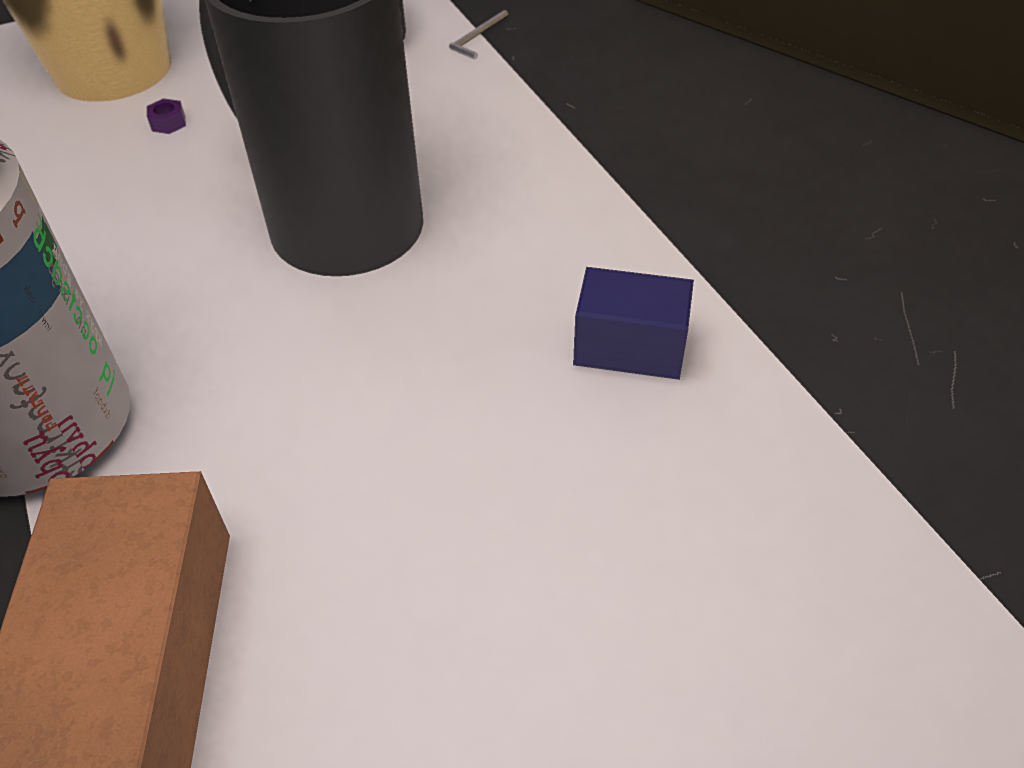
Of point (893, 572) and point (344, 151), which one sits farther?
point (344, 151)

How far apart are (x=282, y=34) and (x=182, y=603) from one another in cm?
18.0

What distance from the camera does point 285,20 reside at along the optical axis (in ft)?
1.005

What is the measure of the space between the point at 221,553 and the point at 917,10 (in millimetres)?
369

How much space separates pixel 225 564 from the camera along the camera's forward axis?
30.1 cm

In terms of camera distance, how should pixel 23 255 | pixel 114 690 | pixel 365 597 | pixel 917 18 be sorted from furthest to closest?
pixel 917 18, pixel 365 597, pixel 23 255, pixel 114 690

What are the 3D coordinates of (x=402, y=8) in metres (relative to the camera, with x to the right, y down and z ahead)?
(-0.056, -0.193, 0.492)

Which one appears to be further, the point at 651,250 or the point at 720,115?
the point at 720,115

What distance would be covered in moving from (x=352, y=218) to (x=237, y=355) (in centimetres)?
6.8

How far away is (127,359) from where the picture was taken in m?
0.360

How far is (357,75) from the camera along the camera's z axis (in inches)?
12.88

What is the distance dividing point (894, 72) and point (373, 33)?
26.6 cm

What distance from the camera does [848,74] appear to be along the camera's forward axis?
1.553 ft

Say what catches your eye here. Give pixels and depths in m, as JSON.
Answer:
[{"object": "nut", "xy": [166, 116], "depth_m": 0.451}, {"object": "mug", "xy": [322, 125], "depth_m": 0.335}]

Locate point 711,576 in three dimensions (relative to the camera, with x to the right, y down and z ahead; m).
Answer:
(0.062, 0.059, 0.295)

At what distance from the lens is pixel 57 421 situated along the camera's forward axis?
11.84 inches

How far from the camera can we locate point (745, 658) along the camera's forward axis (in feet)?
0.911

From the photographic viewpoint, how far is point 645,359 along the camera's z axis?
342mm
